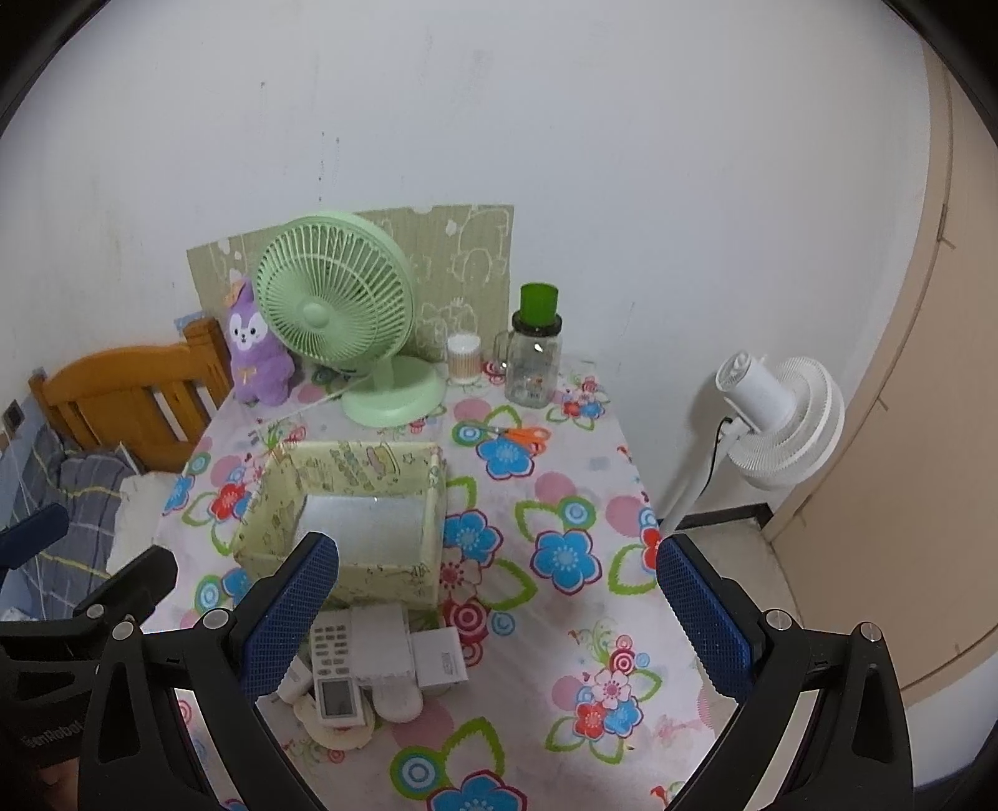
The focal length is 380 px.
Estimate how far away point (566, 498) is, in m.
0.47
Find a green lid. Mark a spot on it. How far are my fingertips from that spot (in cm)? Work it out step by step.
Where the fingertips would meet: at (499, 533), depth ≈ 12.9 cm
Green lid: at (538, 299), depth ≈ 48.6 cm
Forward = object depth − fingertip depth = 48.6 − 12.9 = 35.7 cm
Right of the fingertips ≈ 5.4 cm
Down from the fingertips ≈ -20.5 cm
Straight-line distance = √(forward² + right² + down²) = √(35.7² + 5.4² + (-20.5)²) = 41.5 cm
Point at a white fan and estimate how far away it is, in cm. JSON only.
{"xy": [784, 432], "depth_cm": 57.2}
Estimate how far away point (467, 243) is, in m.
0.56
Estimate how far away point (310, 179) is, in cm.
45.1
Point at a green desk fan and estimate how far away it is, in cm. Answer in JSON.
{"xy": [334, 282], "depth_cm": 35.6}
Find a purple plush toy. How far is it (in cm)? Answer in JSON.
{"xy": [261, 362], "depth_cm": 54.9}
